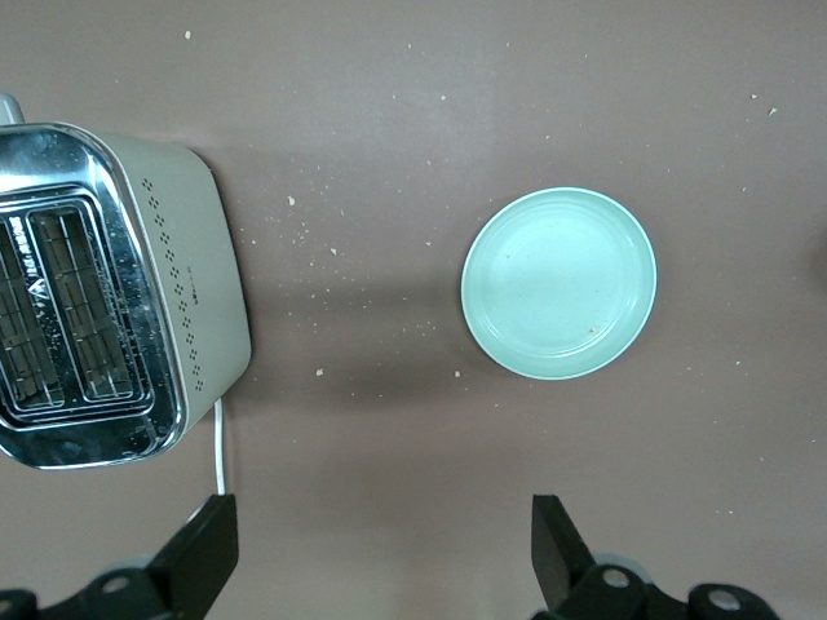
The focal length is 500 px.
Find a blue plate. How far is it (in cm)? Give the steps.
Location: (558, 274)
Opposite edges: (461, 283), (655, 283)
Size in the image = 655 - 461 = 194 px
Real size ≈ 19.9 cm
Depth = focal length · real size / size in the image = 500 · 19.9 / 194 = 51.3 cm
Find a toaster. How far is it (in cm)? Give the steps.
Location: (124, 335)
Opposite edges: (125, 137), (125, 461)
Size in the image = 461 - 137 = 324 px
Real size ≈ 24.2 cm
Depth = focal length · real size / size in the image = 500 · 24.2 / 324 = 37.3 cm
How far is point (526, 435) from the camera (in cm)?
57.3
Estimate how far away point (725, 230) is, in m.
0.52
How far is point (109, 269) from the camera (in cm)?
33.8
